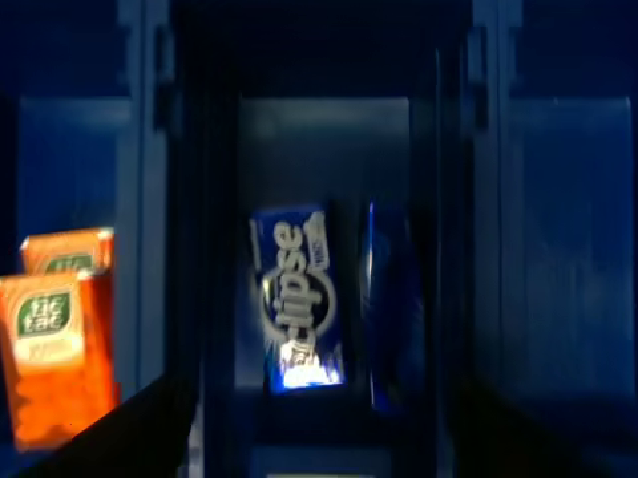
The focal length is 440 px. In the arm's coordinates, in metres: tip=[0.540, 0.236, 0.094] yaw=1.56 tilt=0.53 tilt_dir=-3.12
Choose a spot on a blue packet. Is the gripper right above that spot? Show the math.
Blue packet: pixel (298, 310)
Where the gripper would land: (329, 325)
Error right in the image ≈ -0.013 m
Error up in the image ≈ 0.006 m
Image right, in the arm's axes = (cos(yaw), sin(yaw)) = (cos(1.56), sin(1.56)) = (0.011, 1.000)
Image up, in the arm's axes = (-sin(yaw), cos(yaw)) = (-1.000, 0.011)
Move = error right × image right + error up × image up = -0.013 × (0.011, 1.000) + 0.006 × (-1.000, 0.011) = (-0.006, -0.013) m
Target = tip + move = (0.540, 0.236) + (-0.006, -0.013) = (0.534, 0.223) m
Distance to move = √((-0.006)² + (-0.013)²) = 0.014 m
Lined up (within 0.02 m)? 0.014 < 0.02, so yes
